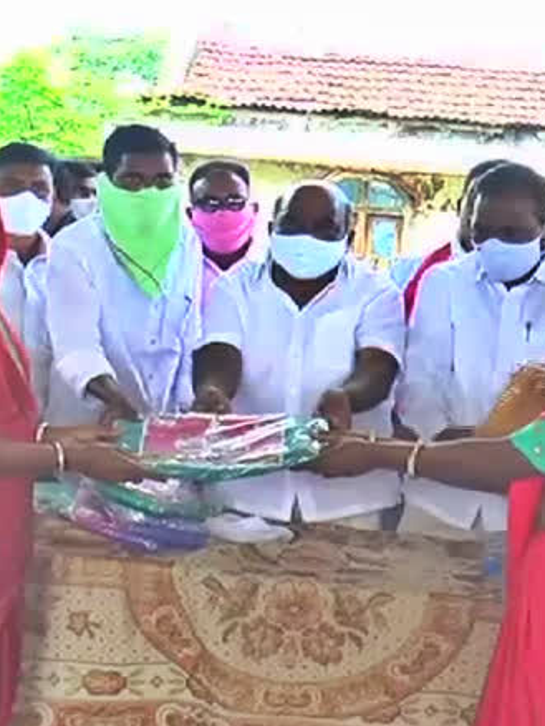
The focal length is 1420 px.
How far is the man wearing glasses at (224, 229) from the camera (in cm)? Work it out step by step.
Opposite edges: (231, 161), (202, 299)
Real size ~ 31.8 cm
Apparent size = sqrt((231 - 202)**2 + (299 - 161)**2) = 141 px
Depth = focal length * real size / apparent size = 1420 * 31.8 / 141 = 320.3 cm
